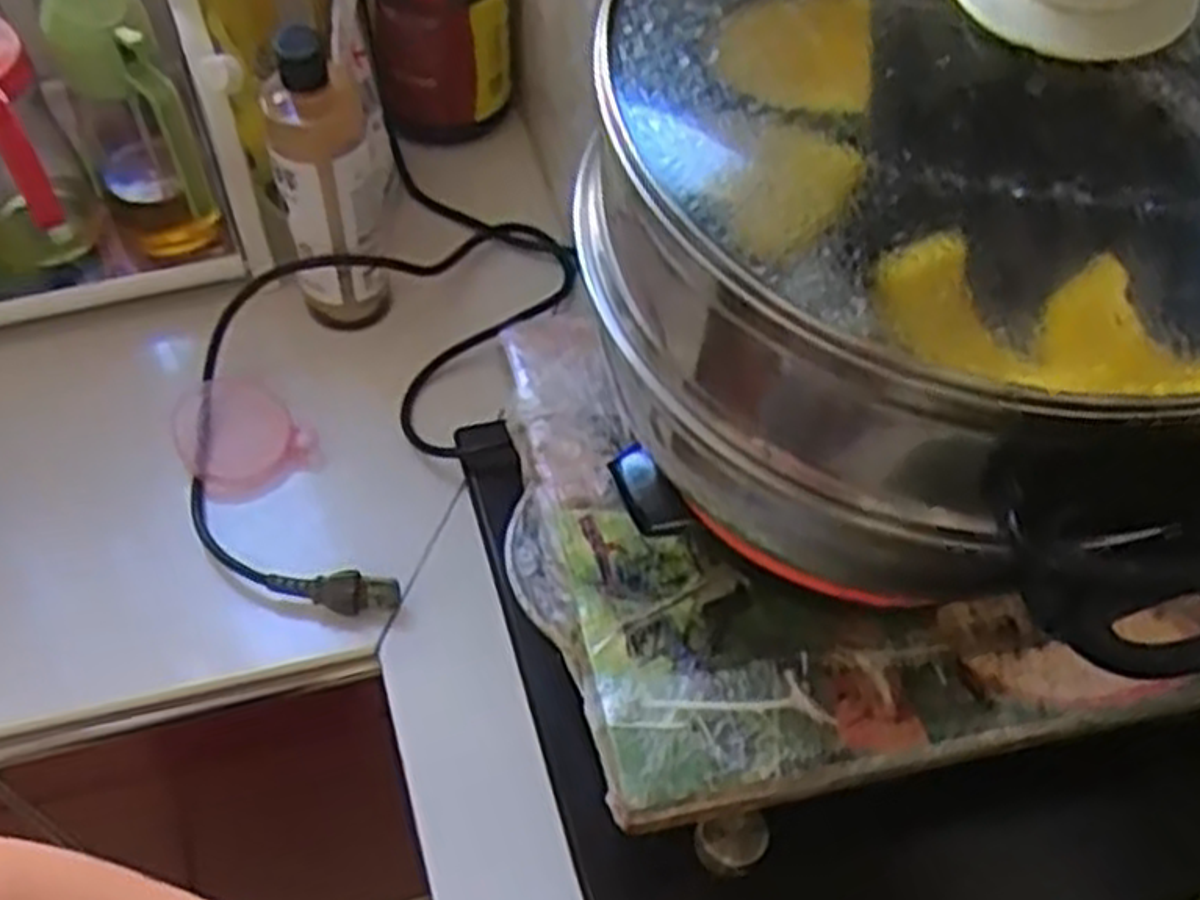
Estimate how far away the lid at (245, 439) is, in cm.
74.4
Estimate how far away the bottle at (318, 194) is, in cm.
72.0
